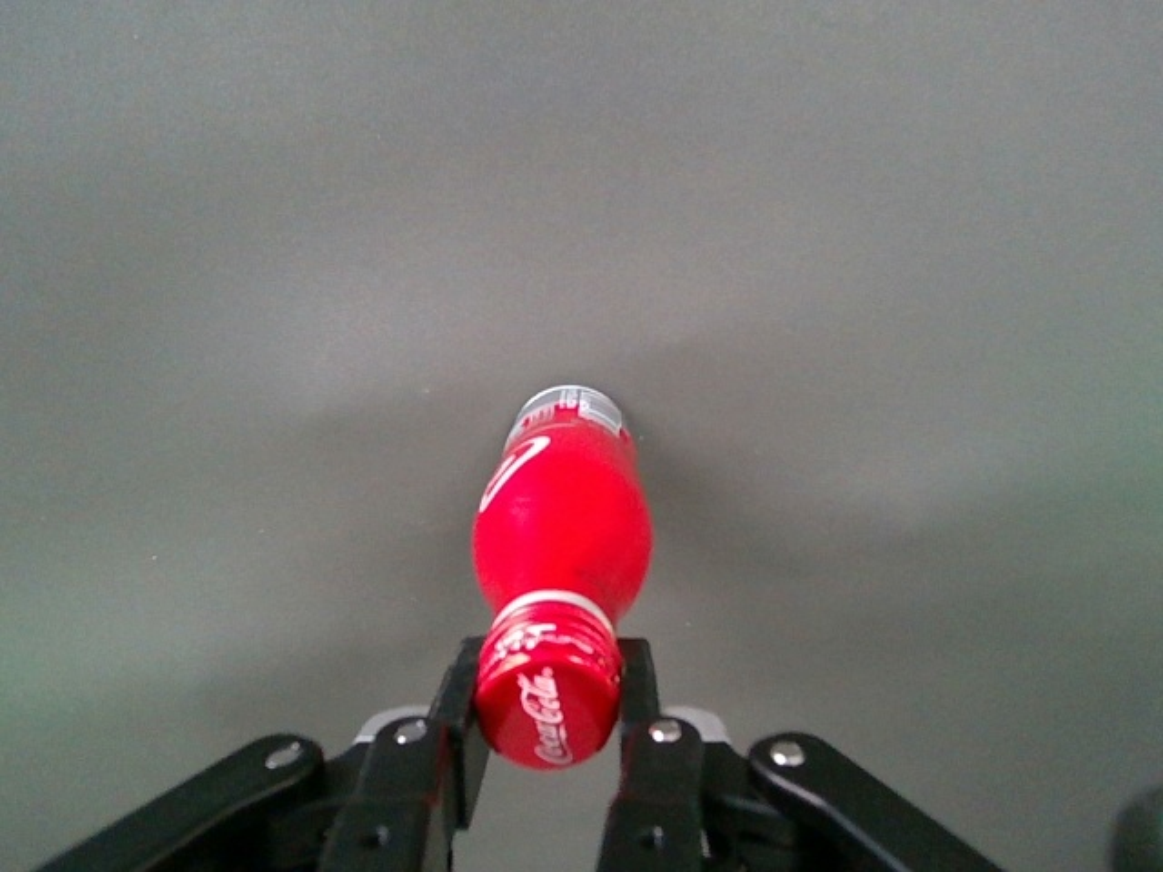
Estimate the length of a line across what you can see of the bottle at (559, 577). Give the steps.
Real size ~ 4.4 cm
Endpoints: (477, 577), (646, 577)
Size in the image = 646 - 477 = 169 px
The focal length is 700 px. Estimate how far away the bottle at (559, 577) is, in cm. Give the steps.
Depth = focal length * real size / size in the image = 700 * 4.4 / 169 = 18.2 cm
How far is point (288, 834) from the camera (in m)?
0.080
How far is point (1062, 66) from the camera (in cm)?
29.3
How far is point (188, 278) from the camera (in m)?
0.292
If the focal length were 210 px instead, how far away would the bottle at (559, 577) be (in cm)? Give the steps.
Depth = focal length * real size / size in the image = 210 * 4.4 / 169 = 5.5 cm
